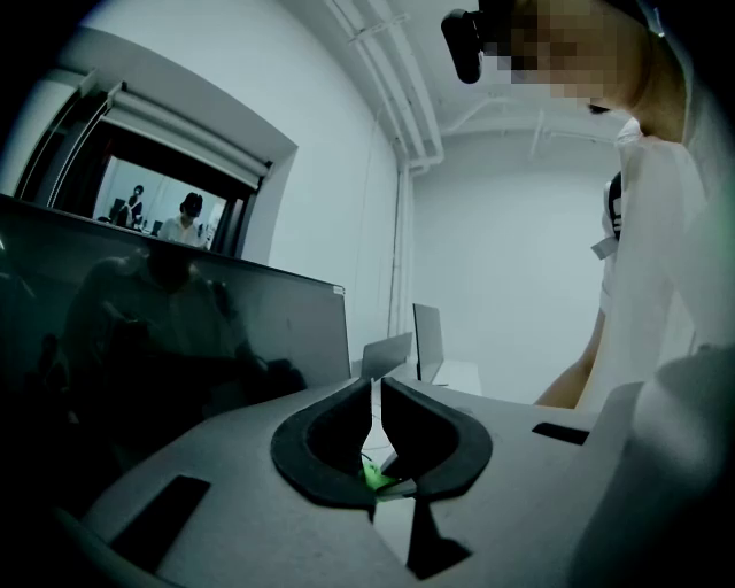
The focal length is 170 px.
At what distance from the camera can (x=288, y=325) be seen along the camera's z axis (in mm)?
151

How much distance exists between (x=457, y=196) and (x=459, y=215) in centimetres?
23.1

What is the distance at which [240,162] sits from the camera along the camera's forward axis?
1.630 ft

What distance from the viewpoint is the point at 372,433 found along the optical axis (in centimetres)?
49.9

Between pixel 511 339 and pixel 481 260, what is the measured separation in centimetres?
78.4

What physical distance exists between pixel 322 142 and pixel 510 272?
1737 millimetres

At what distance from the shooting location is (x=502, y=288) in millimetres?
1371

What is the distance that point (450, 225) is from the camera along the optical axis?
1621 mm

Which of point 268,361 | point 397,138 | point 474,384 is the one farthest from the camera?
point 397,138

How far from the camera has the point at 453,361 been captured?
1.465m

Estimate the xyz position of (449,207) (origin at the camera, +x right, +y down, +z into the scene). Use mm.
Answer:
(815, -902, 1640)

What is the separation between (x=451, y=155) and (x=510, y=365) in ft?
7.808

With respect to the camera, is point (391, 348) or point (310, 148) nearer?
point (310, 148)

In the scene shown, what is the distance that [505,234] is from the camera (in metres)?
1.386

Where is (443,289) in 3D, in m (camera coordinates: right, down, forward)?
(0.686, -0.024, 1.597)

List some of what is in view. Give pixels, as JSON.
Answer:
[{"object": "screen", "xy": [173, 334]}]

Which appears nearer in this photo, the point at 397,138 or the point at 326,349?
the point at 326,349

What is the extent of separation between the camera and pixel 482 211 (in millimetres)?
1494
